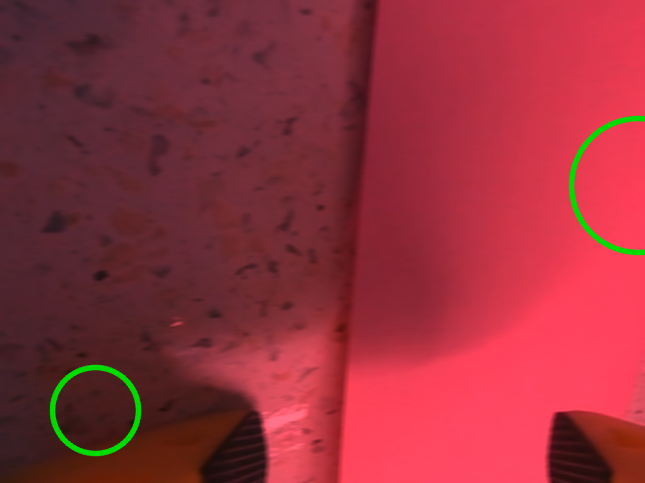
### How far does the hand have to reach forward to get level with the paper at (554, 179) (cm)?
3.6 centimeters

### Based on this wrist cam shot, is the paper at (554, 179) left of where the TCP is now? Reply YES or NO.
NO

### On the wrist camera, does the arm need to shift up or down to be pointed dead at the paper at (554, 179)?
Up

